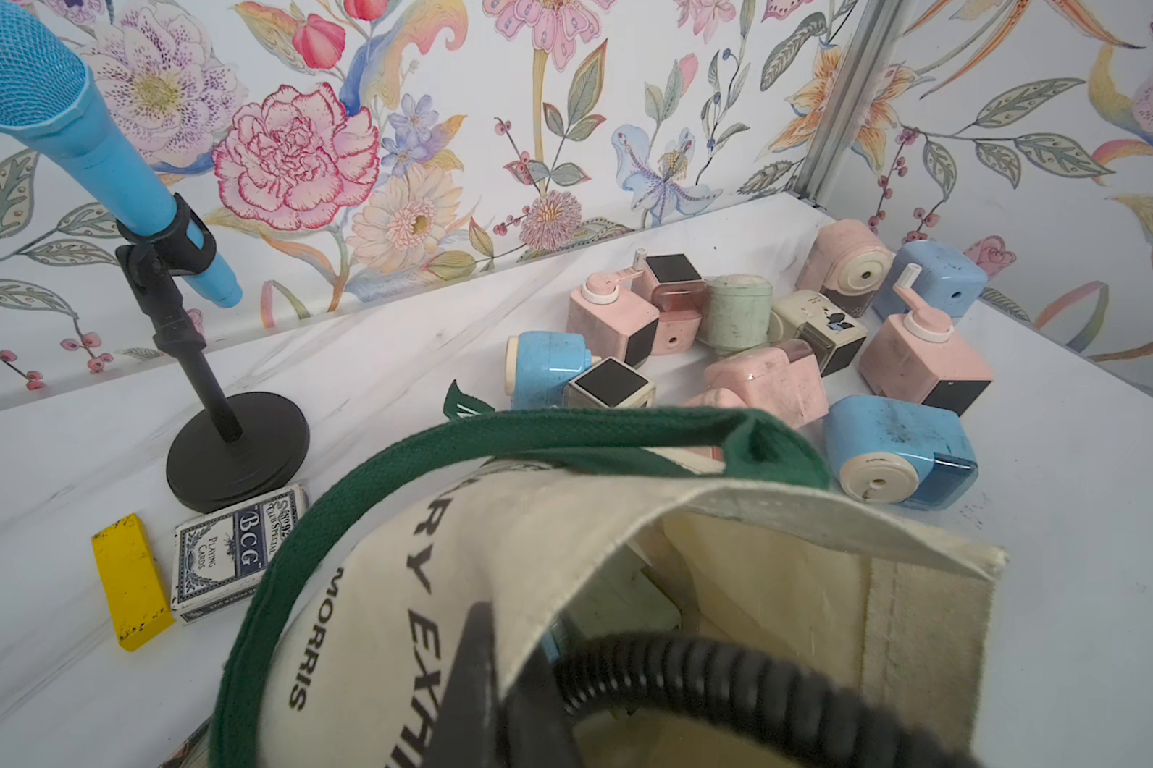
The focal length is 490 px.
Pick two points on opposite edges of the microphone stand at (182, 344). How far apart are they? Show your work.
Real size ≈ 19.9 cm
Edges: (122, 225), (258, 494)
Size in the image = √((258 - 122)² + (494 - 225)²) = 301 px
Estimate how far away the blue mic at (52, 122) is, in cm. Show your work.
Real size ≈ 4.1 cm
Edges: (30, 147), (93, 79)
Size in the image = √((93 - 30)² + (147 - 79)²) = 93 px
Depth = focal length · real size / size in the image = 490 · 4.1 / 93 = 21.6 cm
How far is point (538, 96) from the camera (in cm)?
52.9
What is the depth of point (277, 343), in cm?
51.1
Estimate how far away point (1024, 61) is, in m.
0.537
